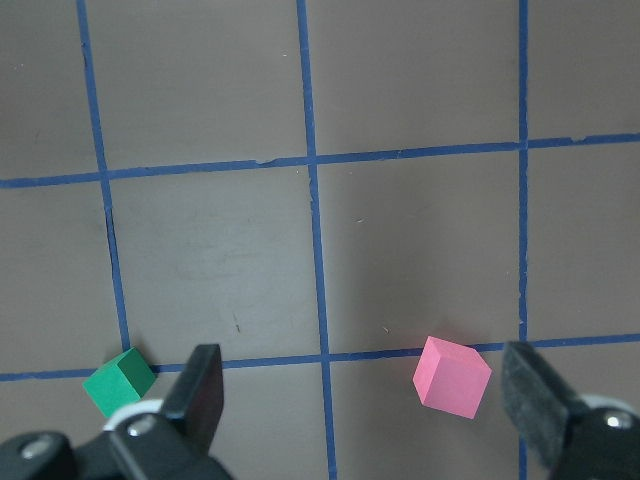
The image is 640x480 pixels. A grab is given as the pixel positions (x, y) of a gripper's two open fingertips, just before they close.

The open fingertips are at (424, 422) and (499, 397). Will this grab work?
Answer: No

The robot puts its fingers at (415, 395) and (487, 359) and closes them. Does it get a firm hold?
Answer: Yes

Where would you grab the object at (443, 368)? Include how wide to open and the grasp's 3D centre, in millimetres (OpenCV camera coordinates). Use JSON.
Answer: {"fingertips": [[411, 386], [487, 361]], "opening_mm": 90, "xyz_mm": [138, 154, 529]}

